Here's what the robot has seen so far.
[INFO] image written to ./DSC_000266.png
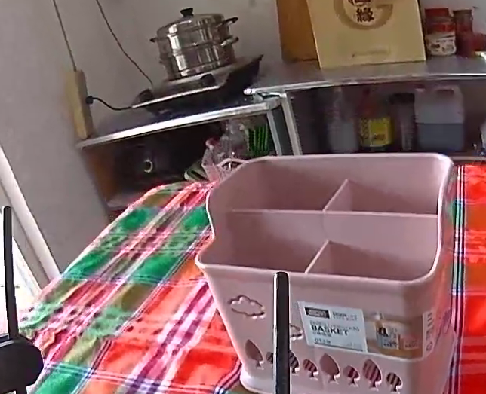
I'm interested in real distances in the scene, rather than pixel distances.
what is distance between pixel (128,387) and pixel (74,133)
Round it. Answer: 132 centimetres
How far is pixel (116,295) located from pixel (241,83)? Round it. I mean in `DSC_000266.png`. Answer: 107 centimetres
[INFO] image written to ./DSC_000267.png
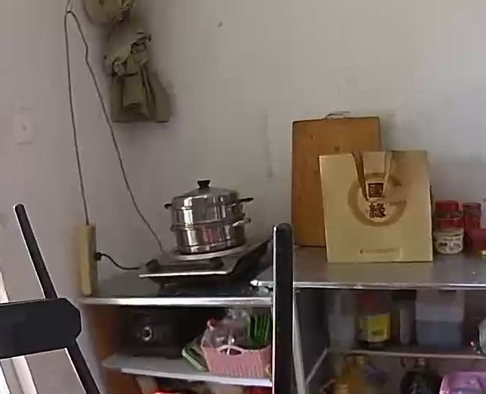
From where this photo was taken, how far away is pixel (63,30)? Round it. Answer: 149 centimetres
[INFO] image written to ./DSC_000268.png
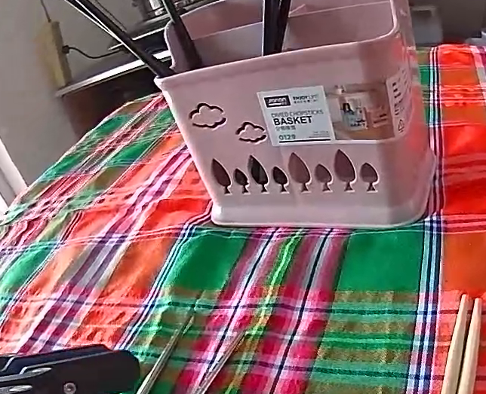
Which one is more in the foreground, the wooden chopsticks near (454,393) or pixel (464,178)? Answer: The wooden chopsticks near (454,393)
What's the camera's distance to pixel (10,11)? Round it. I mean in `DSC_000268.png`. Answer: 131 centimetres
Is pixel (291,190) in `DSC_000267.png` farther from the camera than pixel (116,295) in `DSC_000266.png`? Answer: Yes
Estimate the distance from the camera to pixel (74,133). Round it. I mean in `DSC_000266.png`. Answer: 151 centimetres
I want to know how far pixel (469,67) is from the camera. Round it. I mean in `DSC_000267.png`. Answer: 137 centimetres
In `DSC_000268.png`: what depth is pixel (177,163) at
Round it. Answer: 43 centimetres
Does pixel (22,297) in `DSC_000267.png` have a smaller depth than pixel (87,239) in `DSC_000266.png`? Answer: Yes
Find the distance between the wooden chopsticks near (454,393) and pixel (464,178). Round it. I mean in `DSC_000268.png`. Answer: 16 centimetres
